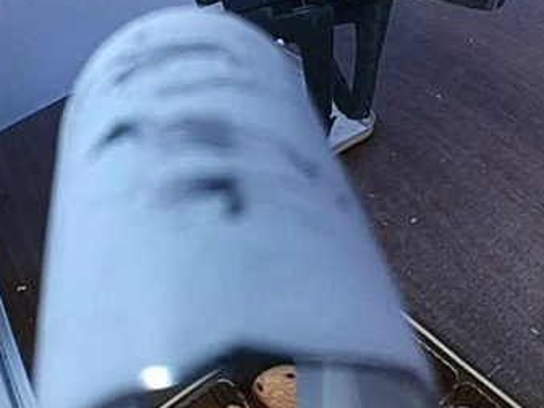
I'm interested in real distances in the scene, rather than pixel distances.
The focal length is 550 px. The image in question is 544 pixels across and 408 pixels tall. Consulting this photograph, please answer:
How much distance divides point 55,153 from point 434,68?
14.97 inches

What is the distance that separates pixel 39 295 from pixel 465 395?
0.304m

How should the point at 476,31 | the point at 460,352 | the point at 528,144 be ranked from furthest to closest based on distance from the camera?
the point at 476,31 > the point at 528,144 > the point at 460,352

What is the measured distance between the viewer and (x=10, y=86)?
22.89 inches

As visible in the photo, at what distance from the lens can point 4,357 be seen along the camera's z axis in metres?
0.357

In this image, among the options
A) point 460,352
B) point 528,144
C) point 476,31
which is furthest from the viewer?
point 476,31

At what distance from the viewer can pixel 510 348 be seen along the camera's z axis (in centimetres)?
31.4

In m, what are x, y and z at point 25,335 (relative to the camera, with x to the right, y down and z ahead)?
(-0.177, 0.097, 0.363)

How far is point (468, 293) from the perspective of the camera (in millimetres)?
346

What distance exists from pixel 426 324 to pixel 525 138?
20.3 cm

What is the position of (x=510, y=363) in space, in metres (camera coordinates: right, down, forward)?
(0.148, 0.098, 0.308)

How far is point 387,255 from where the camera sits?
376 millimetres

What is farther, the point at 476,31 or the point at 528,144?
the point at 476,31

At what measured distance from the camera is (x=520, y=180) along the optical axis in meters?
0.405

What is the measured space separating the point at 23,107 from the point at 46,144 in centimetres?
12.8

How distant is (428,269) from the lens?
36.4 cm

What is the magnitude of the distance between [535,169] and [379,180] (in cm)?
13.0

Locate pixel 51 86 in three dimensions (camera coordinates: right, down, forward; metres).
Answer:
(-0.263, -0.140, 0.610)

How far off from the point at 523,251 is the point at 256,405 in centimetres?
21.4

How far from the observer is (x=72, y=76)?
24.36 inches

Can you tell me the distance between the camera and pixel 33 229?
0.435 m
